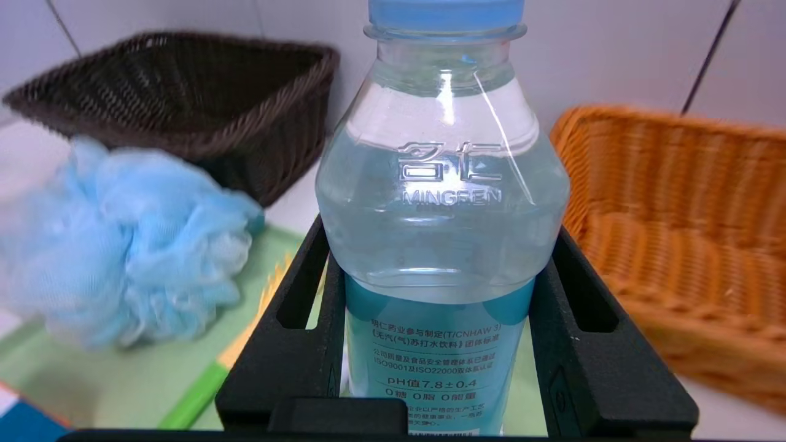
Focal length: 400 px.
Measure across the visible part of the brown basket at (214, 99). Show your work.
Actual size ≈ 30.3 cm
Opposite edges: (35, 78), (324, 131)
Size in pixels = sqrt((324 - 35)^2 + (131 - 78)^2) = 294 px
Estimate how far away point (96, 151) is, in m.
0.24
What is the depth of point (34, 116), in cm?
35.3
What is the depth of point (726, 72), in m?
0.28
